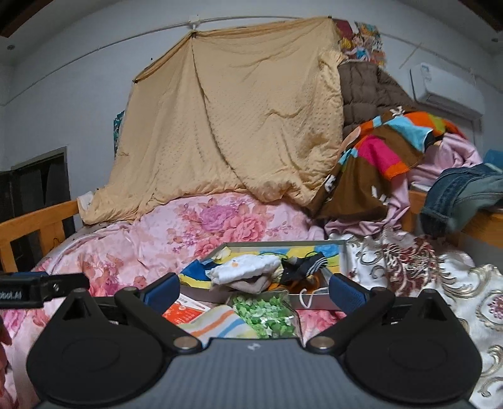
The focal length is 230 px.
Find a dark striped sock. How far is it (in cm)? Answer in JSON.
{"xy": [301, 266], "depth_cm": 37.5}
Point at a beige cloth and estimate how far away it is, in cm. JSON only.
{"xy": [248, 284], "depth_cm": 36.4}
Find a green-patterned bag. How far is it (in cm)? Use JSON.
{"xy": [267, 313], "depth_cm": 33.3}
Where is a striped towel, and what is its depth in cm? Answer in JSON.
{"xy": [213, 324], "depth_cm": 28.2}
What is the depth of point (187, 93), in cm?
104.1
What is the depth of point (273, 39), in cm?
107.8
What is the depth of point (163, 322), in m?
0.065
